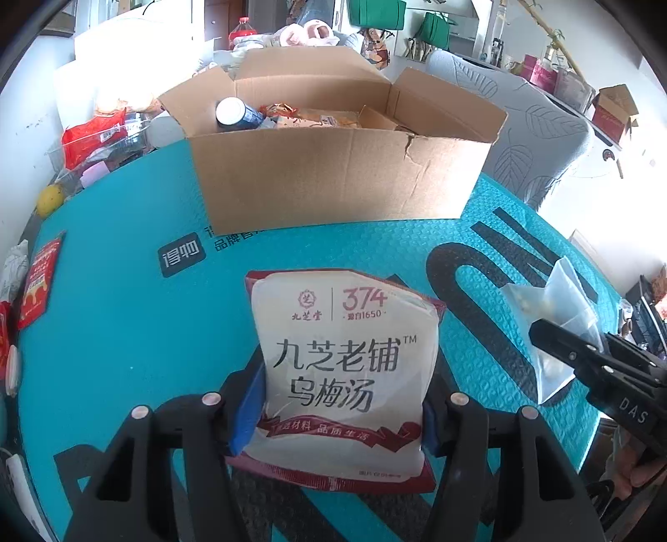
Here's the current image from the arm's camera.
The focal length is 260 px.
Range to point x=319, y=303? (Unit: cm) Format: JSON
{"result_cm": 10.1}

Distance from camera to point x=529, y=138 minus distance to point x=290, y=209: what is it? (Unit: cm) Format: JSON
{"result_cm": 16.0}

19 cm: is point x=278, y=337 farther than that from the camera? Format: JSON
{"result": false}

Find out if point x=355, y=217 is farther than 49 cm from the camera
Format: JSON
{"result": false}

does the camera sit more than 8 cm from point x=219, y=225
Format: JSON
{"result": true}

